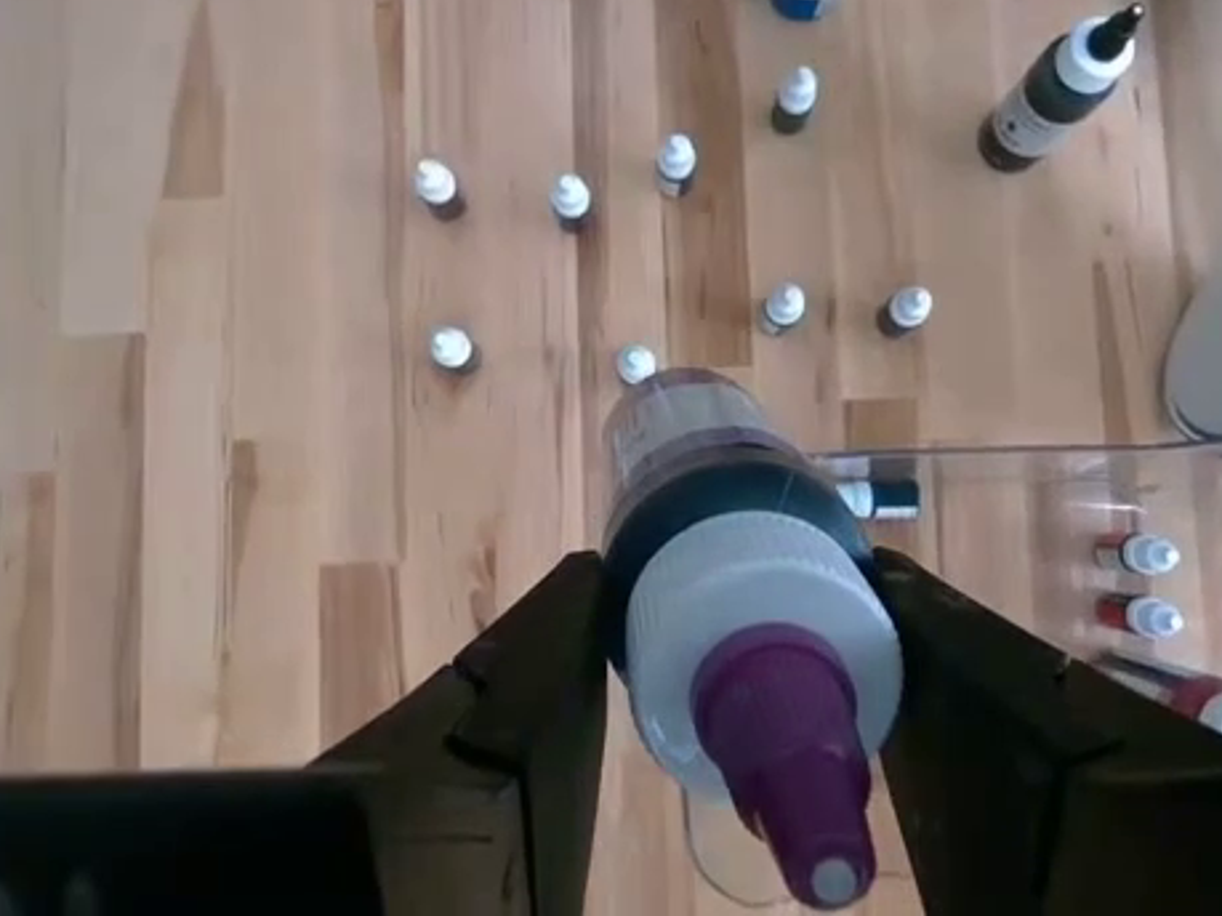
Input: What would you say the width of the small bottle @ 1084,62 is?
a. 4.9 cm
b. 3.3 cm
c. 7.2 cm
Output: b
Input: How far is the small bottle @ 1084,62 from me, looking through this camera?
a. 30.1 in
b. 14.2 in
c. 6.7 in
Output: b
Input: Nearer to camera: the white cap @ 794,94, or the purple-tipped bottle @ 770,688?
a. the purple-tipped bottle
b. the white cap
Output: a
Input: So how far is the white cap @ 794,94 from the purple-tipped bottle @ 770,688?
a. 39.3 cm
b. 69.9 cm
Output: a
